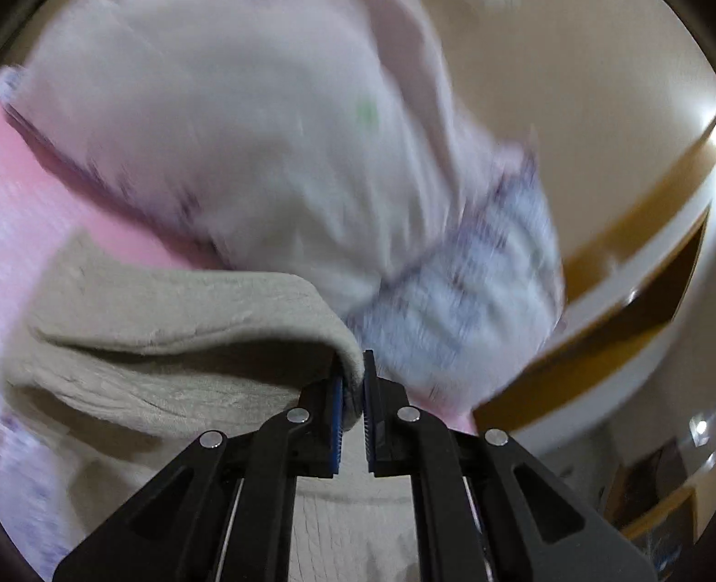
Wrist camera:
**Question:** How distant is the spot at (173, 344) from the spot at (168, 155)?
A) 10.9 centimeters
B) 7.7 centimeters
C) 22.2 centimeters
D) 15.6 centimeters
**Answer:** D)

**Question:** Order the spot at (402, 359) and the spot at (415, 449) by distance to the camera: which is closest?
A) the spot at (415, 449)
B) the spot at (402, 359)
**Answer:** A)

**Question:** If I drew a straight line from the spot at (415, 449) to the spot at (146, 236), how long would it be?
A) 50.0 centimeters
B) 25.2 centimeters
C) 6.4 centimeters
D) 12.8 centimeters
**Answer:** B)

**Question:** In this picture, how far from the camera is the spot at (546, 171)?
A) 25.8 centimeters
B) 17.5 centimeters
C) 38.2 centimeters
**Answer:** C)

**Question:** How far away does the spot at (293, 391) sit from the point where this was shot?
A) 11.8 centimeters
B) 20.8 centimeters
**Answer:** A)

